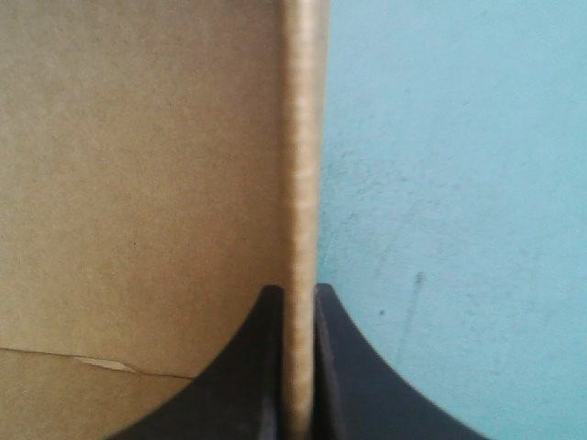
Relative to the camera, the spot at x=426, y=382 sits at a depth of 13in.
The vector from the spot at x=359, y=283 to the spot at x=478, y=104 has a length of 6in.
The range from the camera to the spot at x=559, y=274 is 13in.
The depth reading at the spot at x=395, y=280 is 13in.
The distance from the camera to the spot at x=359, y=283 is 13in.
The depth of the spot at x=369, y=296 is 13in.
